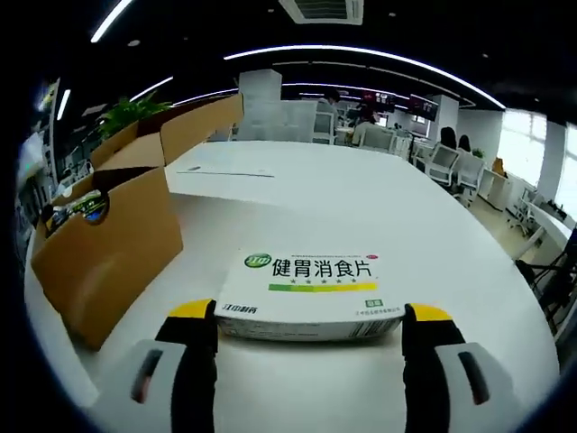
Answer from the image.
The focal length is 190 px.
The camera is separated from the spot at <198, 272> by 15.2 cm.
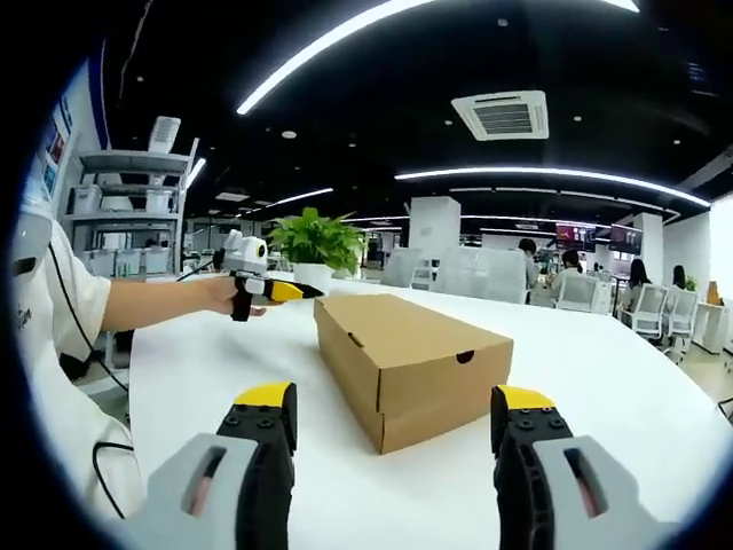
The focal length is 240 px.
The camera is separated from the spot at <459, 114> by 199.2 cm.
